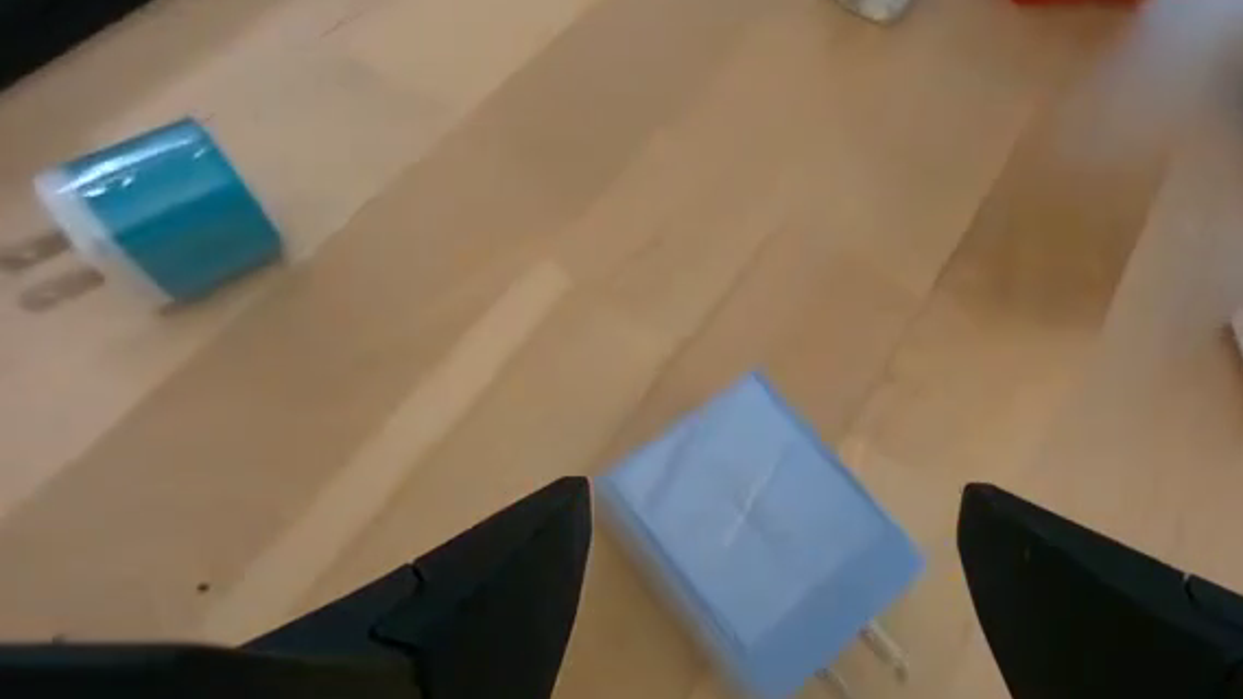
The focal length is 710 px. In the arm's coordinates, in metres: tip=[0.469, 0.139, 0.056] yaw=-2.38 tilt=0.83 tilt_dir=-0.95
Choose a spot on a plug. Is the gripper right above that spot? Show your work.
Plug: at (761, 531)
Spot straight below the gripper: (736, 556)
Gap right in the picture ≈ 0.005 m
Gap up in the picture ≈ 0.005 m
Picture right, in the arm's axes = (cos(yaw), sin(yaw)) = (cos(-2.38), sin(-2.38)) = (-0.724, -0.690)
Picture up, in the arm's axes = (-sin(yaw), cos(yaw)) = (0.690, -0.724)
Move = gap right × picture right + gap up × picture up = 0.005 × (-0.724, -0.690) + 0.005 × (0.690, -0.724) = (0.000, -0.007) m
Target = tip + move = (0.469, 0.139) + (0.000, -0.007) = (0.469, 0.132) m
Length of the move = √(0.000² + (-0.007)²) = 0.007 m
Lined up (within 0.02 m)? 0.007 < 0.02, so yes
